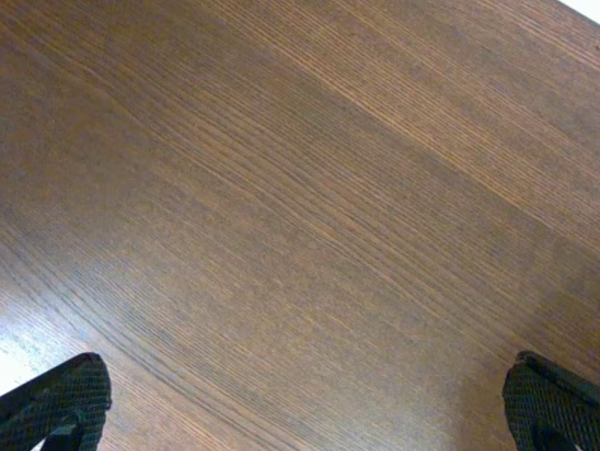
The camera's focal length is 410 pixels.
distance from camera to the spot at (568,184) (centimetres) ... 30.3
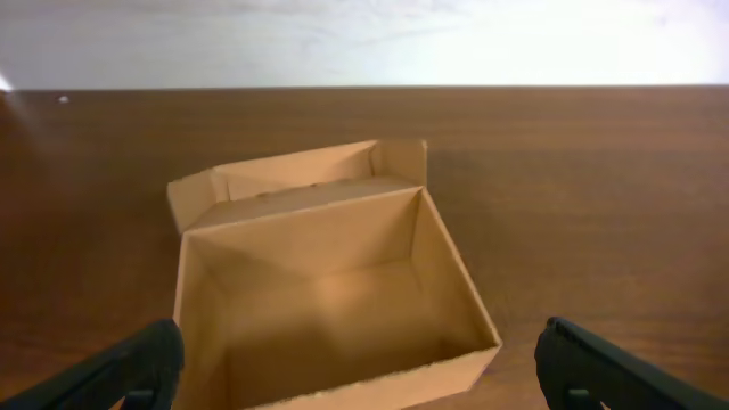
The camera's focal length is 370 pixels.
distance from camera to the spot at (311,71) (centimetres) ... 56.9
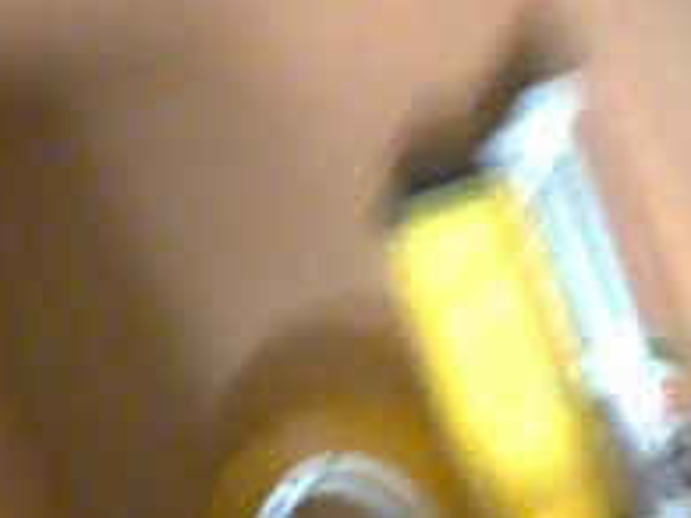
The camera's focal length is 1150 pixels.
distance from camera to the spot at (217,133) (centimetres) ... 23.6
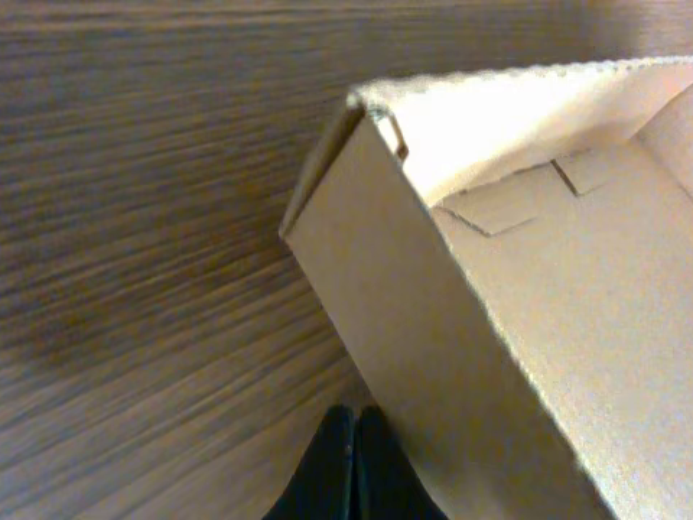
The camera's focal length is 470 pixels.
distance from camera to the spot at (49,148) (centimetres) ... 8.7
